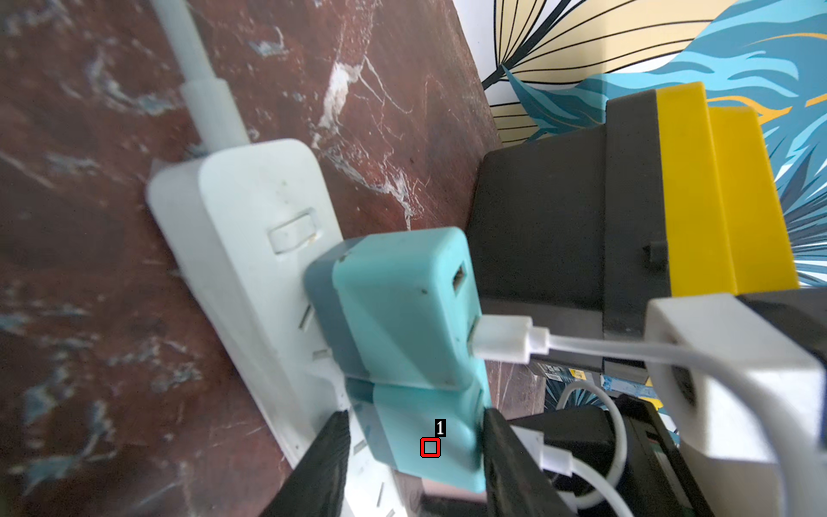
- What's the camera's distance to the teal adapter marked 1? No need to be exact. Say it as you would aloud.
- nine centimetres
